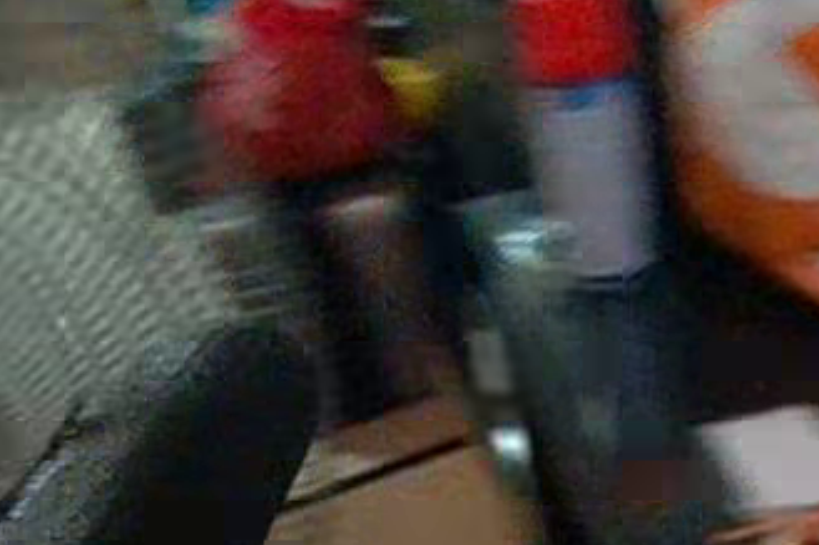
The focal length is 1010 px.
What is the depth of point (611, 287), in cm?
70.1
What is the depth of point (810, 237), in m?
0.59
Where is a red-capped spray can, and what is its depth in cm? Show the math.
Pixel: (611, 220)
Edges: (528, 138), (646, 120)
Apparent size = √((646 − 528)² + (138 − 120)²) = 119 px
Real size ≈ 7.8 cm
Depth = focal length × real size / apparent size = 1010 × 7.8 / 119 = 66.2 cm
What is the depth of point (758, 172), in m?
0.58
